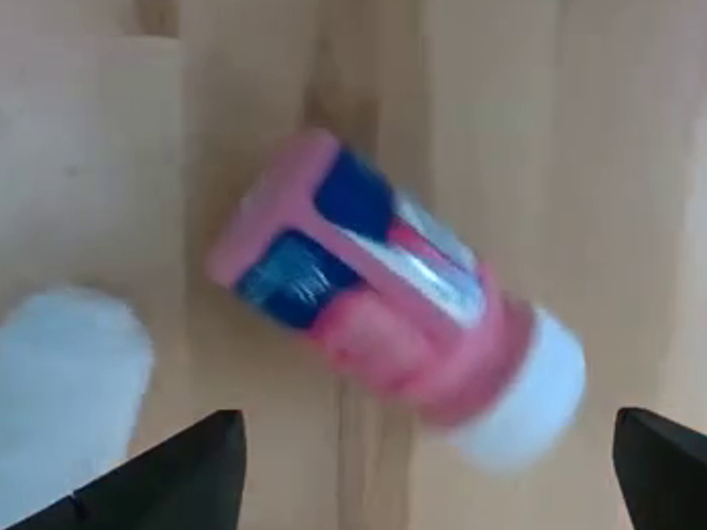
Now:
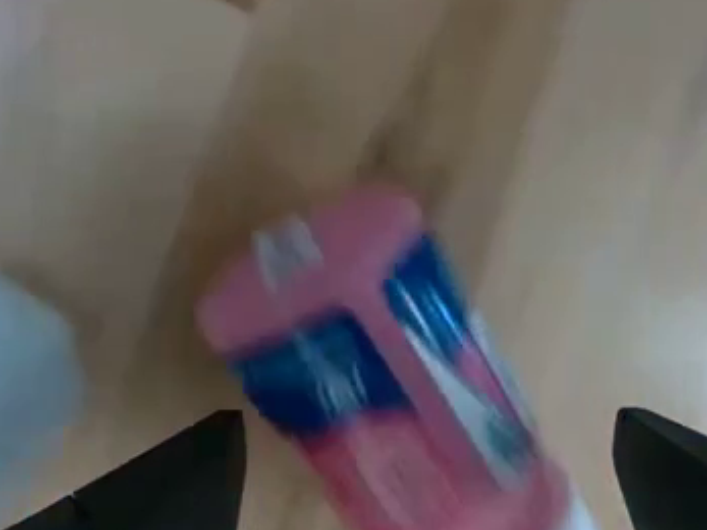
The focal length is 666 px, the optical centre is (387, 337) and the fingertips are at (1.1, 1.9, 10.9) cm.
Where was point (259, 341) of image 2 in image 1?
[246, 270]
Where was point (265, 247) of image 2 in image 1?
[247, 206]
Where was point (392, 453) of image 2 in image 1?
[368, 321]
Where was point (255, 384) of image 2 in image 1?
[257, 302]
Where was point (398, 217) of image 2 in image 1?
[318, 148]
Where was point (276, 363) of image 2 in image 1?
[261, 281]
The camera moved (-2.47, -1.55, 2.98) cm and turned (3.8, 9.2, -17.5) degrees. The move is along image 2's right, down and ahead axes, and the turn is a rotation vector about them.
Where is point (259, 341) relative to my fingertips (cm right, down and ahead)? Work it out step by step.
Match in image 1: (246, 270)
Lens distortion: small
With the camera's turn undone = (246, 270) rotated by (-3.8, -9.2, 17.5) degrees = (154, 254)
Disparity in x = 154 − 259 = -105 px
Pixels from centre = 154 − 387 = -233 px
Depth = (focal length × move right − pixels from centre × move ahead) ÷ disparity = (666 × (-2.47) − (-233) × 2.98) ÷ (-105) = (-1645.02 − (-694.34)) ÷ (-105) = -950.68 ÷ (-105) = 9.1 cm
Right of the camera = (x − centre x) × depth ÷ focal length = (259 − 387) × 9.1 ÷ 666 = -1.7 cm
Down from the camera = (y − centre y) × depth ÷ focal length = (341 − 337) × 9.1 ÷ 666 = 0.1 cm
From the fingertips = (right, down, depth) − fingertips = (-1.7, 0.1, 9.1) − (1.1, 1.9, 10.9) = (-2.8, -1.8, -1.8) cm
Between the fingers? no
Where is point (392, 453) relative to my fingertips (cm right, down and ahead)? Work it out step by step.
Match in image 1: (368, 321)
Lens distortion: small
With the camera's turn undone = (368, 321) rotated by (-3.8, -9.2, 17.5) degrees = (260, 343)
Disparity in x = 260 − 392 = -132 px
Pixels from centre = 260 − 387 = -127 px
Depth = (focal length × move right − pixels from centre × move ahead) ÷ disparity = (666 × (-2.47) − (-127) × 2.98) ÷ (-132) = (-1645.02 − (-378.46)) ÷ (-132) = -1266.56 ÷ (-132) = 9.6 cm
Right of the camera = (x − centre x) × depth ÷ focal length = (392 − 387) × 9.6 ÷ 666 = 0.1 cm
Down from the camera = (y − centre y) × depth ÷ focal length = (453 − 337) × 9.6 ÷ 666 = 1.7 cm
From the fingertips = (right, down, depth) − fingertips = (0.1, 1.7, 9.6) − (1.1, 1.9, 10.9) = (-1.0, -0.2, -1.3) cm
Between the fingers? yes
